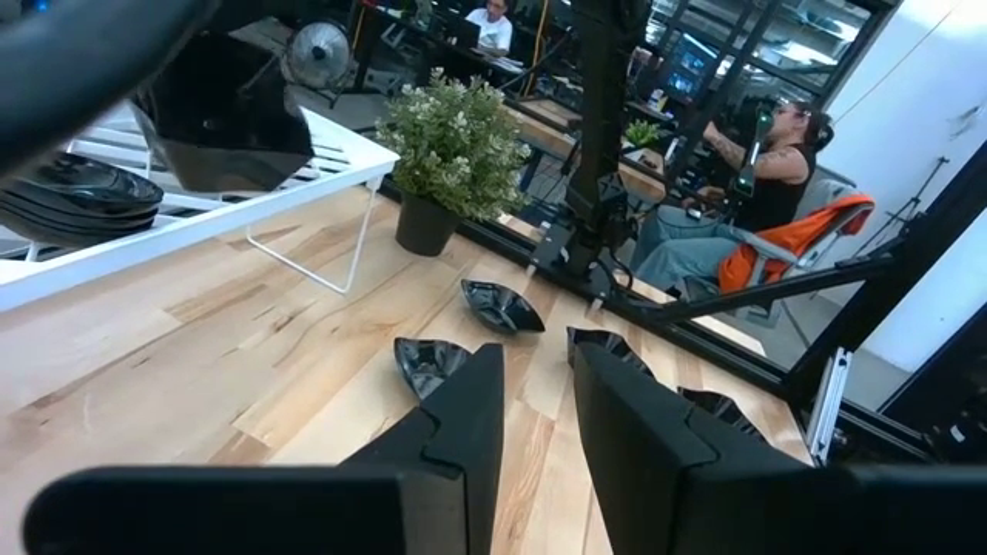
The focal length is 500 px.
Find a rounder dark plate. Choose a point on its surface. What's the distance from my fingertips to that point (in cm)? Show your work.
Where the fingertips would meet: pixel (543, 370), depth ~ 11.0 cm
Rounder dark plate: pixel (505, 313), depth ~ 56.7 cm
Ahead = object depth - fingertip depth = 56.7 - 11.0 = 45.7 cm
Right of the fingertips ~ -0.1 cm
Down from the fingertips ~ 1.6 cm
Straight-line distance = sqrt(ahead**2 + right**2 + down**2) = sqrt(45.7**2 + (-0.1)**2 + 1.6**2) = 45.7 cm
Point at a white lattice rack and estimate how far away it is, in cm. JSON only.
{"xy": [42, 275], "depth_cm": 18.6}
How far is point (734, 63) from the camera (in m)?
3.248
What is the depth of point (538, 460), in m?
0.423
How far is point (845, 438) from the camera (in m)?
0.689
